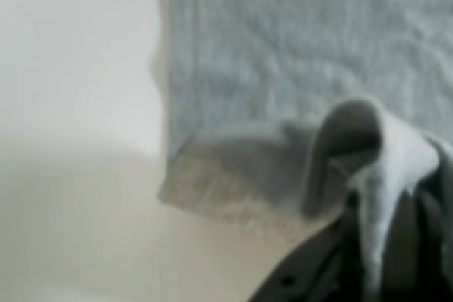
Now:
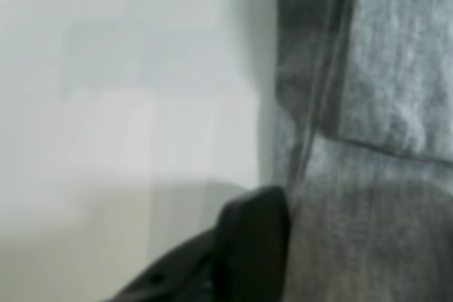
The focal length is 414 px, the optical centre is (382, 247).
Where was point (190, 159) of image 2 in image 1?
[121, 172]
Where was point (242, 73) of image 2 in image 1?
[155, 120]
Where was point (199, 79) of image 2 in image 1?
[127, 124]
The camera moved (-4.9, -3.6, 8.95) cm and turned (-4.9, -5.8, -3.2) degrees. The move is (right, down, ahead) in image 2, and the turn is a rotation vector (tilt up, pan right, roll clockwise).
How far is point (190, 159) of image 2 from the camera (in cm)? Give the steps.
In image 1: (121, 172)
Lens distortion: small
Without the rotation = (121, 172) rotated by (4.9, 5.8, 3.2) degrees = (177, 127)
Disparity in y = 127 − 159 = -32 px
Pixels from centre = 127 − 247 = -120 px
Depth = (focal length × move down − pixels from centre × move ahead) / disparity = (414 × (-3.6) − (-120) × 8.95) / (-32) = (-1490.4 − (-1074)) / (-32) = -416.4 / (-32) = 13.0 cm
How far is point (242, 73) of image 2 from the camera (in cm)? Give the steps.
In image 1: (155, 120)
Lens distortion: small
Without the rotation = (155, 120) rotated by (4.9, 5.8, 3.2) degrees = (209, 76)
Disparity in x = 209 − 242 = -33 px
Pixels from centre = 209 − 382 = -173 px
Depth = (focal length × move right − pixels from centre × move ahead) / disparity = (414 × (-4.9) − (-173) × 8.95) / (-33) = (-2028.6 − (-1548.35)) / (-33) = -480.25 / (-33) = 14.6 cm
